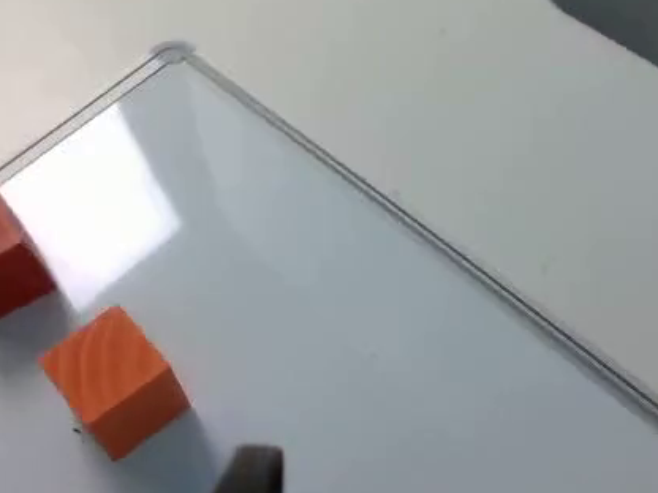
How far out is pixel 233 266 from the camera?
566 mm

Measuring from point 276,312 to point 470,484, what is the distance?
145 mm

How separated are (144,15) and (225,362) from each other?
296 millimetres

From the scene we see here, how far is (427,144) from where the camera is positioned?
2.000ft

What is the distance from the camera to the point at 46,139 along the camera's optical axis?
0.637m

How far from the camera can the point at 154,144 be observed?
625mm

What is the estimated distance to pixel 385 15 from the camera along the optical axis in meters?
0.678

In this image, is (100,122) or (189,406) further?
(100,122)

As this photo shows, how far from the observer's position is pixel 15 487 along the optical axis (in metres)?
0.500

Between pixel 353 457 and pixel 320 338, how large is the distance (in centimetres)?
7.2

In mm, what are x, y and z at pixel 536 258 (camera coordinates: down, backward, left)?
(7, -556, -120)

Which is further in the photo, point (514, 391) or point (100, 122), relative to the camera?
point (100, 122)

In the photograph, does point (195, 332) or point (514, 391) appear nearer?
point (514, 391)

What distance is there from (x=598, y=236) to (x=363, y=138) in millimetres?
159

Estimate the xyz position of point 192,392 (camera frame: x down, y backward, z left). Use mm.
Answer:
(80, -522, 74)

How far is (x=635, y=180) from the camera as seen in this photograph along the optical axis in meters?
0.580

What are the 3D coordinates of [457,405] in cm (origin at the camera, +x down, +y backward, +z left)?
(8.4, -50.6, -6.8)

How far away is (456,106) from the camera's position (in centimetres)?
62.6

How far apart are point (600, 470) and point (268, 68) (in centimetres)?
34.2

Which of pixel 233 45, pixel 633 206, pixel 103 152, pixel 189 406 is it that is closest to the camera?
pixel 189 406

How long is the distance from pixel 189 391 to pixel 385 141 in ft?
0.674

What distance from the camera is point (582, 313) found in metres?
0.533

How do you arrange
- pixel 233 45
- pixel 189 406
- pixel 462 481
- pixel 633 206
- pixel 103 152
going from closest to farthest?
1. pixel 462 481
2. pixel 189 406
3. pixel 633 206
4. pixel 103 152
5. pixel 233 45
